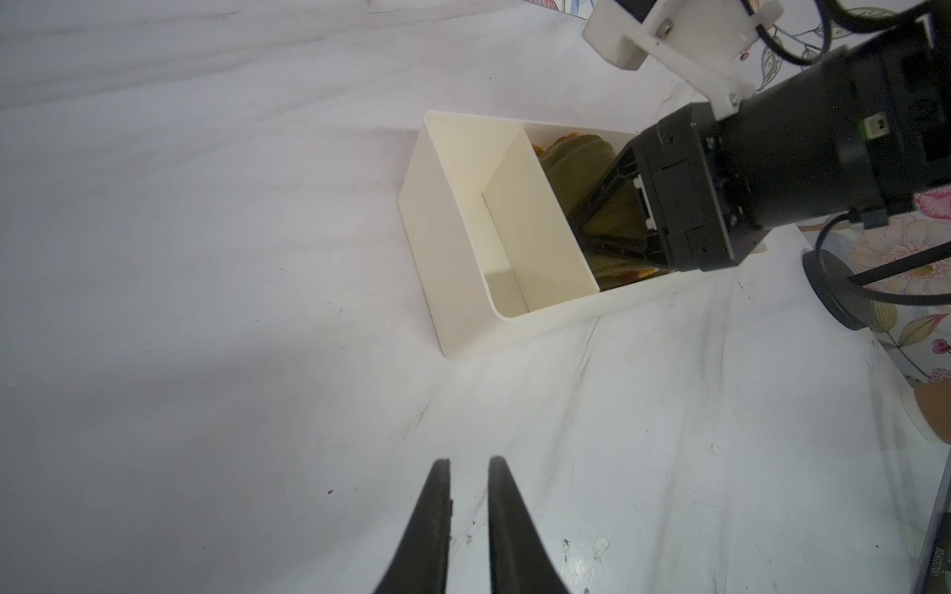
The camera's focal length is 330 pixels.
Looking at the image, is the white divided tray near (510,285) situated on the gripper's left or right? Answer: right
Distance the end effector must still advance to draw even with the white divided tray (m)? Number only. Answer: 0.155
